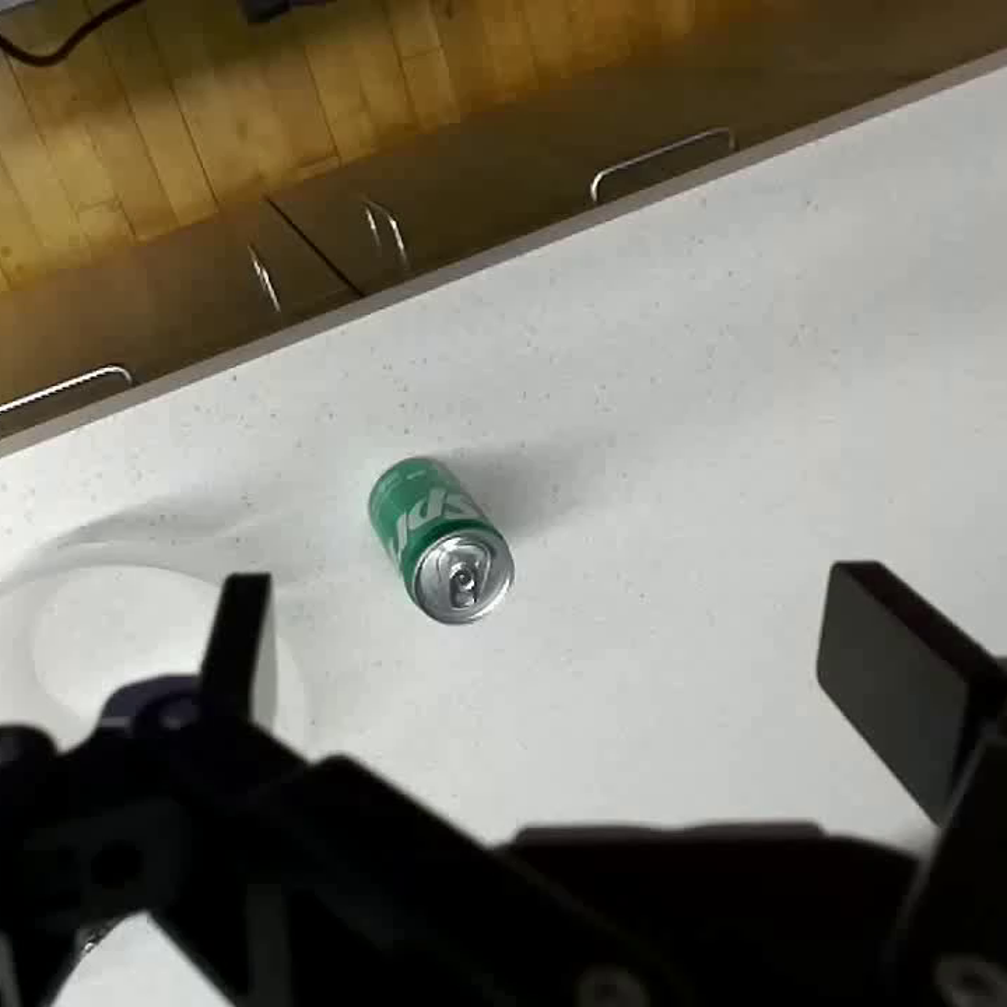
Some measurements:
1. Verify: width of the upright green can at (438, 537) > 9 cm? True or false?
False.
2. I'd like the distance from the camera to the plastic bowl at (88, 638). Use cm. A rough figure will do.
60 cm.
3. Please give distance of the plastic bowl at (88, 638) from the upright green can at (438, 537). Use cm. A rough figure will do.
23 cm.
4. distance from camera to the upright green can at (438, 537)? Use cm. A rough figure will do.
51 cm.
